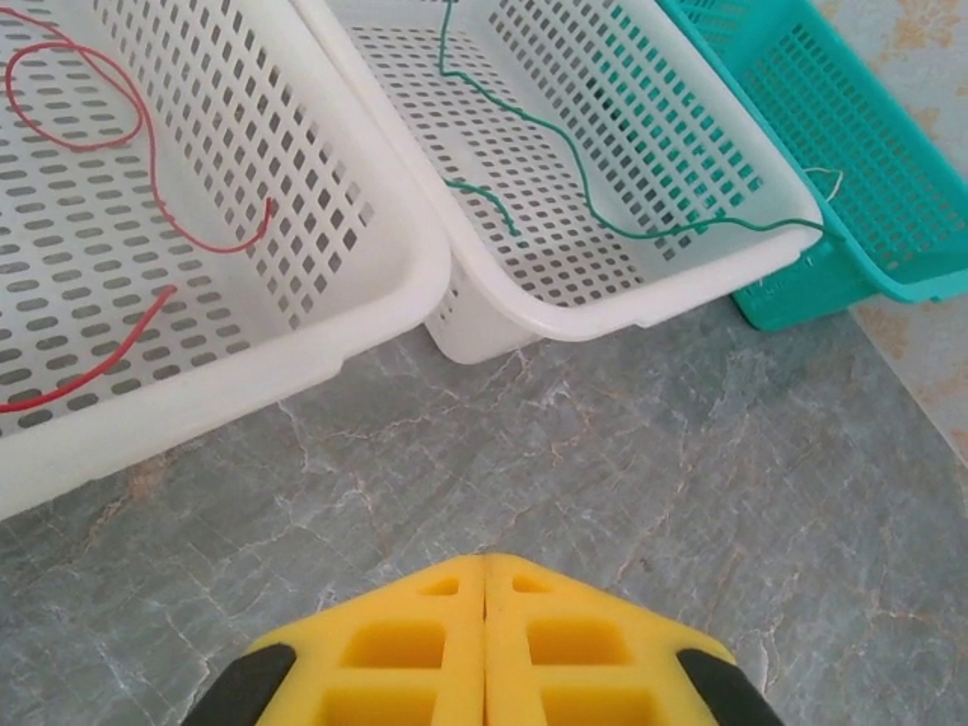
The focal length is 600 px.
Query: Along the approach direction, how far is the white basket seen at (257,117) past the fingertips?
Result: 20.0 centimeters
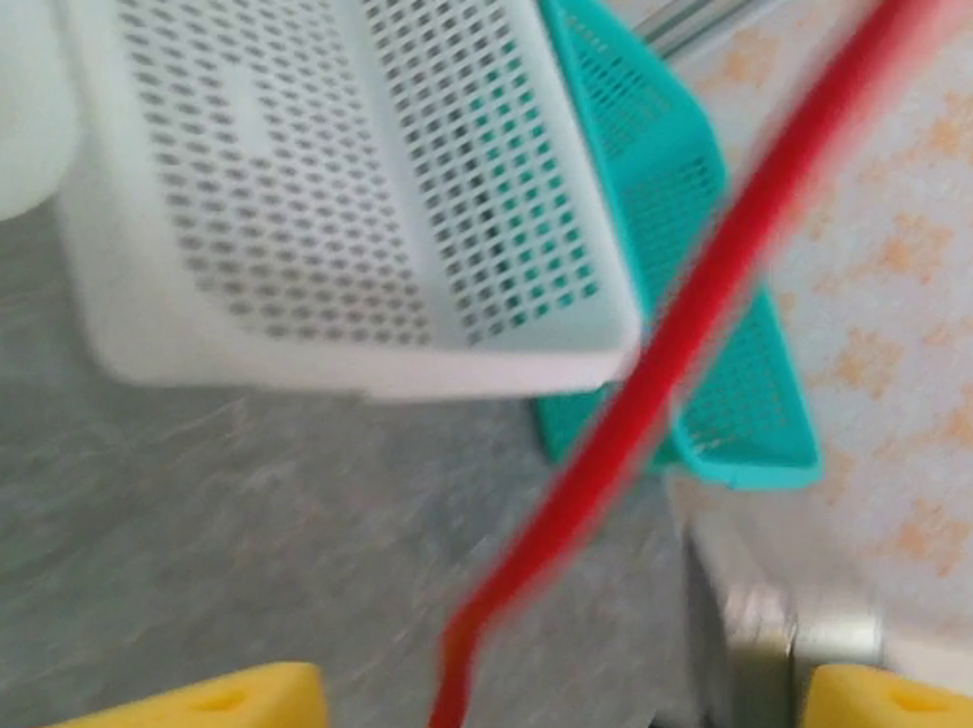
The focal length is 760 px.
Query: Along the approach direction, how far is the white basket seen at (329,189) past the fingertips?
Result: 32.8 centimeters
